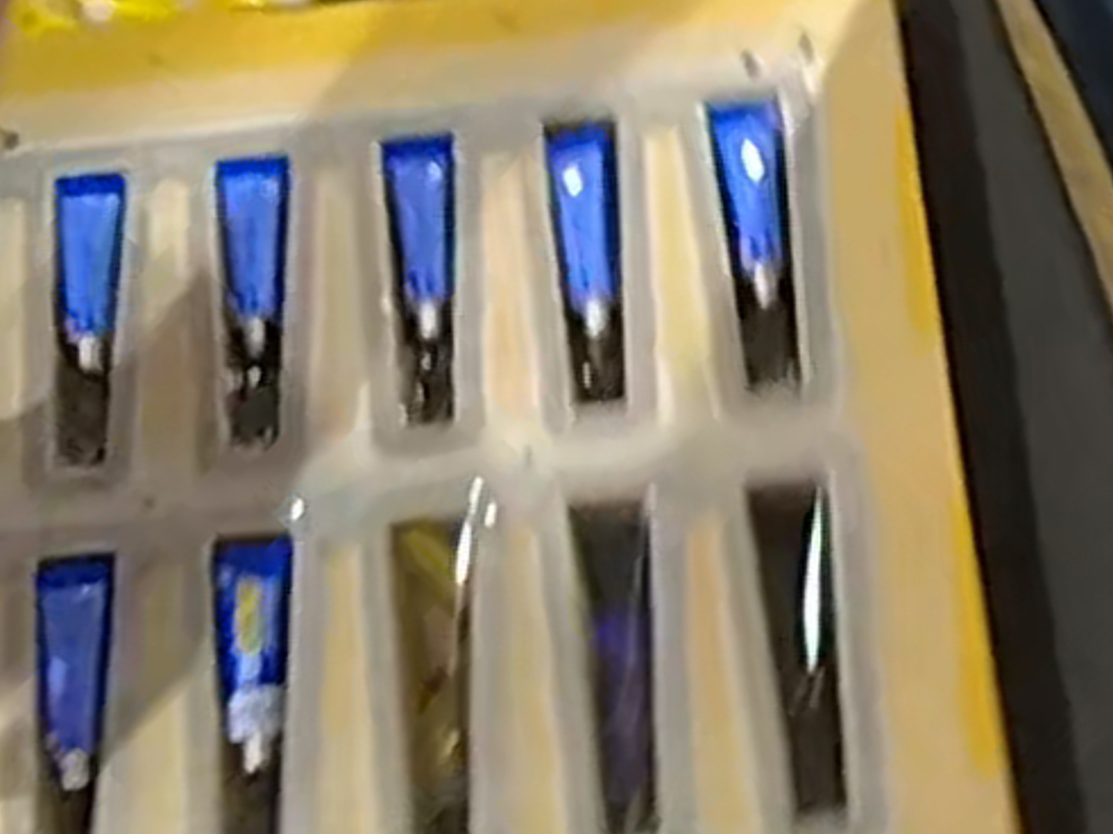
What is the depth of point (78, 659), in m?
0.47
